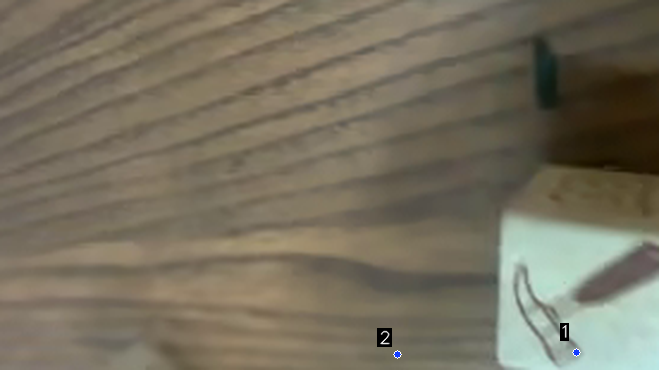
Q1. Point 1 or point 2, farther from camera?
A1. point 2

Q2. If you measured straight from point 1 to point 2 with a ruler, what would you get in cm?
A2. 6.1

